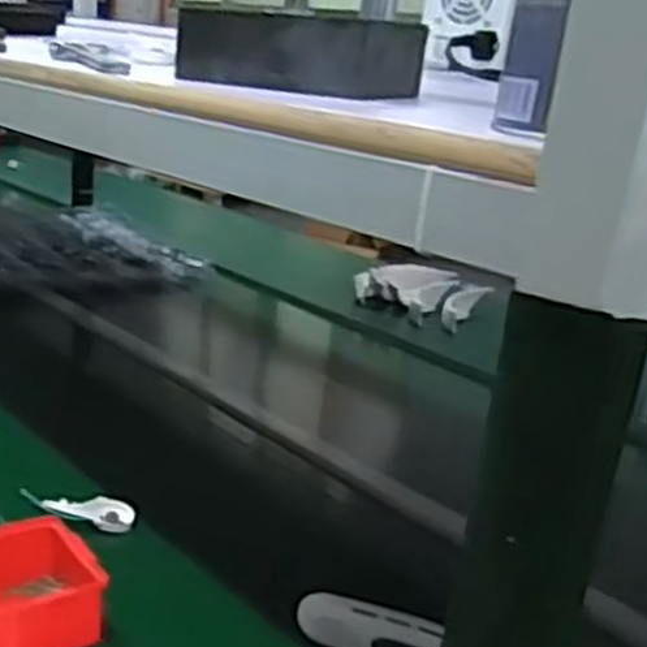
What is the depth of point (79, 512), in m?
1.013
